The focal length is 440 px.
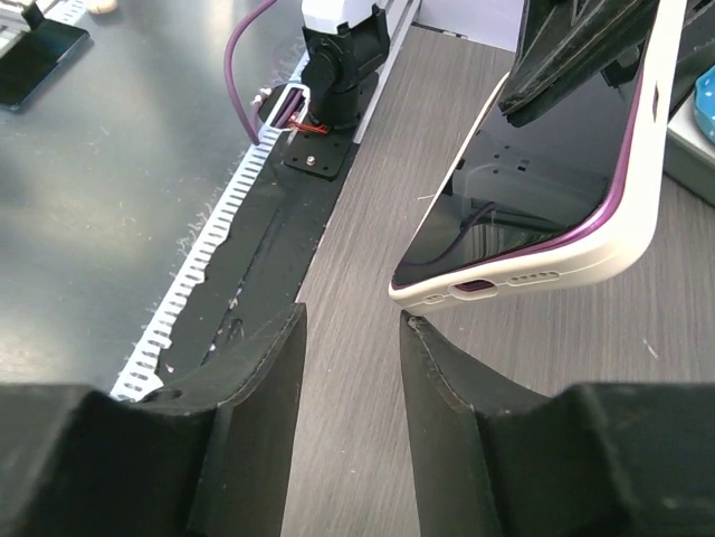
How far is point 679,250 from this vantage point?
1.701 feet

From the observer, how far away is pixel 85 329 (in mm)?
430

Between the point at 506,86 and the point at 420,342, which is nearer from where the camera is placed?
the point at 420,342

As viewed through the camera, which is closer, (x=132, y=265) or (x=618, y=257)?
(x=618, y=257)

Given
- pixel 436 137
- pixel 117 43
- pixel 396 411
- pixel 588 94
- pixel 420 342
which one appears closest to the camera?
pixel 420 342

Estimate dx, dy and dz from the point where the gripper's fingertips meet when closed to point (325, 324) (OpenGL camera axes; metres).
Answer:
(-0.032, -0.040, -0.299)

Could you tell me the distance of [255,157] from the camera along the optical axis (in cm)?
54.1

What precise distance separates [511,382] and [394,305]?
377mm

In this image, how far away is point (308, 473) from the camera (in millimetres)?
383

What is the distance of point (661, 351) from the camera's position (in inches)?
17.99

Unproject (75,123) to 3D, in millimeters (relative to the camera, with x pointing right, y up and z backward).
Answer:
(-359, 183, -548)

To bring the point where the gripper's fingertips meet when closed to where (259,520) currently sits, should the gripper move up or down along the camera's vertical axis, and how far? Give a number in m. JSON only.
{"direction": "down", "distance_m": 0.033}

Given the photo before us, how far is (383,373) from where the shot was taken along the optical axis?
0.429m

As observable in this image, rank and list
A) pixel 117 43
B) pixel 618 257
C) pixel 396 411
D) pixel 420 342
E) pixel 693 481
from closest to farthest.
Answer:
1. pixel 693 481
2. pixel 618 257
3. pixel 420 342
4. pixel 396 411
5. pixel 117 43

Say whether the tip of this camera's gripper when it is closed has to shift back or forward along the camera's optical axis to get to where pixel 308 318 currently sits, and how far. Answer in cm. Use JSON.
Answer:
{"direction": "forward", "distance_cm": 30.1}

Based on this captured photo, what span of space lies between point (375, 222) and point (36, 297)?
14.36 inches

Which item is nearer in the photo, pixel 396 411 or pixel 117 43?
pixel 396 411

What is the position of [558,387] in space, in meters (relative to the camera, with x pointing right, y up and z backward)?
(0.198, -0.119, -0.432)

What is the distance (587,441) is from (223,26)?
2.480 feet

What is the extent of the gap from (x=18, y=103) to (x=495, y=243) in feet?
2.200

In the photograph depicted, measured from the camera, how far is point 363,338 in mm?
444

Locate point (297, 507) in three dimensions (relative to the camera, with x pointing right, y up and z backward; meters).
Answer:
(-0.053, -0.204, -0.371)

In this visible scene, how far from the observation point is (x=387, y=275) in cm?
47.9

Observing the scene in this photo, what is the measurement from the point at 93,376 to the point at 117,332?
4.5 cm

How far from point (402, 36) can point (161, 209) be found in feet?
1.461

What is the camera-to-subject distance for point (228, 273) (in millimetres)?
465

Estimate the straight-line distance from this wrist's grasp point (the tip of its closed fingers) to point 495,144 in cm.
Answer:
8.6
